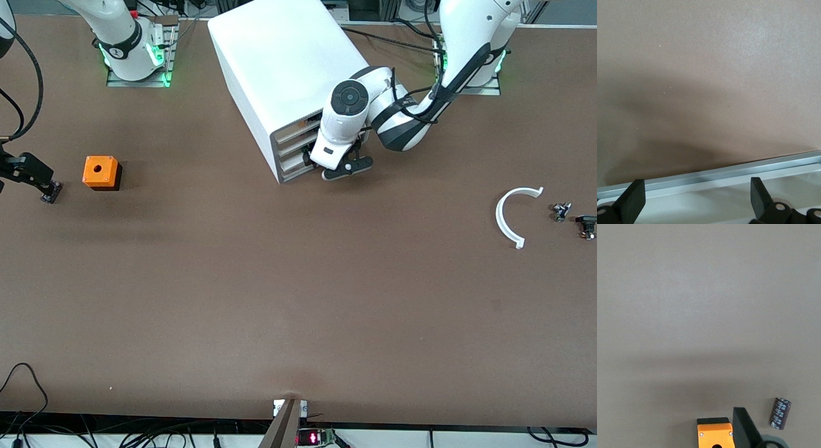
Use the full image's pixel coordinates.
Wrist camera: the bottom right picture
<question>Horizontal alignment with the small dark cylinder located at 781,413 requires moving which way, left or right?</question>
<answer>Right!</answer>
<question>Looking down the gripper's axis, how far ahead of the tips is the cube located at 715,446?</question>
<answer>Approximately 30.5cm.</answer>
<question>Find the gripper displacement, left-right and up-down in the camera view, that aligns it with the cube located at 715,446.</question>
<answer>Jog 8.6cm right and 22.8cm down.</answer>
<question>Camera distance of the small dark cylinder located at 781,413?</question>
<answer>About 50.5cm from the camera.</answer>
